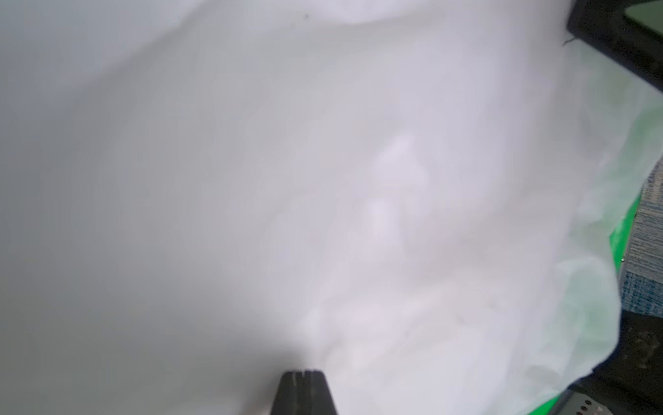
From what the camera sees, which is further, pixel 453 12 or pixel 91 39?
pixel 453 12

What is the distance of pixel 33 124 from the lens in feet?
0.190

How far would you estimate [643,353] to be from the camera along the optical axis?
0.321 m

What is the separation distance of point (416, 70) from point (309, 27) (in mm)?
32

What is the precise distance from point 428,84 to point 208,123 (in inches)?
2.40

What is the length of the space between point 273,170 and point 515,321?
137 mm

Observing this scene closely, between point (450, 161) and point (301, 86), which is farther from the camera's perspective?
point (450, 161)

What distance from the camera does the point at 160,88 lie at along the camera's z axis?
0.064 metres

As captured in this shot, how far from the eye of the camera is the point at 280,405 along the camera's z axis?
7.6 centimetres

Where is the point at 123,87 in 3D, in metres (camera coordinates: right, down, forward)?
(-0.041, -0.022, 0.062)

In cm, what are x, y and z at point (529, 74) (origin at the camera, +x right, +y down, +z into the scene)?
(6.9, -4.4, 11.9)

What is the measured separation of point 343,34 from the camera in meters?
0.079

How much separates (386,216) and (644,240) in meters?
0.666

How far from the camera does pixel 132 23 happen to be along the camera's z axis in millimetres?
59

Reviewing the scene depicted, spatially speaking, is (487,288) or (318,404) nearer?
(318,404)

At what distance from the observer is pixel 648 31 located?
4.58 inches

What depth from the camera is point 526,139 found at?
13.0 cm
